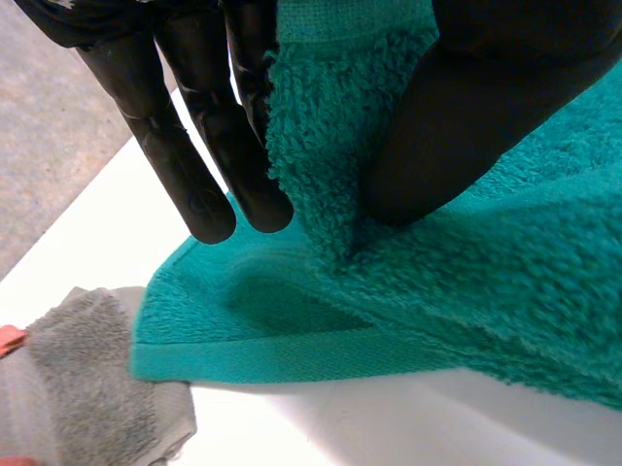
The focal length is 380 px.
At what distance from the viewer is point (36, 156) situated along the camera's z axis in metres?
0.511

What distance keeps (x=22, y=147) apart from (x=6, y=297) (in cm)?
20.1

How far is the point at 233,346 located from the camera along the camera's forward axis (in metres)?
0.168

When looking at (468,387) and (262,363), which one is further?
(262,363)

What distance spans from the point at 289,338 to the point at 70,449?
117 millimetres

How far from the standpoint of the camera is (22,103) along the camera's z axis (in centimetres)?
49.4

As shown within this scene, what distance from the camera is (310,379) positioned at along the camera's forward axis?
0.481 feet

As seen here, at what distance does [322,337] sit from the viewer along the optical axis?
5.86 inches

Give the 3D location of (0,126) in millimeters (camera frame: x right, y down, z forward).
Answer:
(-396, -140, 481)

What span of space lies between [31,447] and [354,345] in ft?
0.529

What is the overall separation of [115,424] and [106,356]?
4.0 centimetres

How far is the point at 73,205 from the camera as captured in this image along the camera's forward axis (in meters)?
0.532

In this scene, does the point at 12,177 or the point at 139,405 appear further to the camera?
the point at 12,177

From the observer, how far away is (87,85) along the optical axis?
541 millimetres

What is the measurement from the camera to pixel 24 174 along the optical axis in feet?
1.655

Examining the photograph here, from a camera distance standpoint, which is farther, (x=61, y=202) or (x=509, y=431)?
(x=61, y=202)

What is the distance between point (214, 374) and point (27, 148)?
1.658 feet

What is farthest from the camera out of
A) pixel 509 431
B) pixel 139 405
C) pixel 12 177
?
pixel 12 177

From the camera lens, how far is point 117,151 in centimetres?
58.0

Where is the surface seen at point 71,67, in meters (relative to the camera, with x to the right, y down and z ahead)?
(-0.334, -0.235, 0.524)

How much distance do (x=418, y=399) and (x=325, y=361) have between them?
0.124ft

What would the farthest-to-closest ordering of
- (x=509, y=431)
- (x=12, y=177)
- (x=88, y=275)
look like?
1. (x=12, y=177)
2. (x=88, y=275)
3. (x=509, y=431)

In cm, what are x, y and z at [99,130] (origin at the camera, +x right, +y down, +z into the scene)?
(-31.4, -15.7, 55.9)
